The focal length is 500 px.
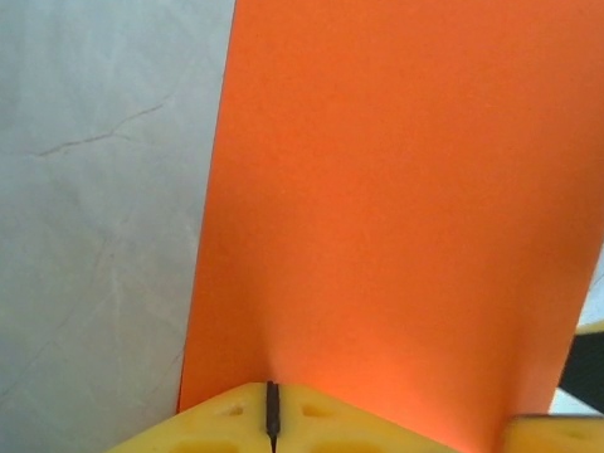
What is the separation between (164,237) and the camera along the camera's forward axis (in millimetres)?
71

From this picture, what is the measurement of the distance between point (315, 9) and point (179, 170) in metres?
0.032

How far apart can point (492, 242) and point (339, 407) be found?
0.056 metres

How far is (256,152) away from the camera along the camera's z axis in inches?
3.01

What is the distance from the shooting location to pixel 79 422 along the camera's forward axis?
0.071 meters

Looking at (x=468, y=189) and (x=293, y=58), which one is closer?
(x=293, y=58)

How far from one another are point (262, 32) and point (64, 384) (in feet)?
0.191

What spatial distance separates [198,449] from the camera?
70 millimetres

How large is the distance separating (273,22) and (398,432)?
0.205ft

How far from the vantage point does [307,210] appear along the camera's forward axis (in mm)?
85

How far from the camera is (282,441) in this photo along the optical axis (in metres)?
0.069

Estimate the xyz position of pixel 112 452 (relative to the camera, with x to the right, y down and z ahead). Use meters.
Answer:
(-0.026, 0.031, 0.065)

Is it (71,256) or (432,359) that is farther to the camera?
(432,359)

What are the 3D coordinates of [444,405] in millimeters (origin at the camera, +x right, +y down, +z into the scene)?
(32, 41, 114)

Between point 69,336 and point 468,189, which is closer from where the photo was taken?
point 69,336

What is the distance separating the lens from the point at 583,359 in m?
0.149

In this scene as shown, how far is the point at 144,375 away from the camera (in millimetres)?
76

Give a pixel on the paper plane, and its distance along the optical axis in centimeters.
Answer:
(415, 161), 9.5 centimeters
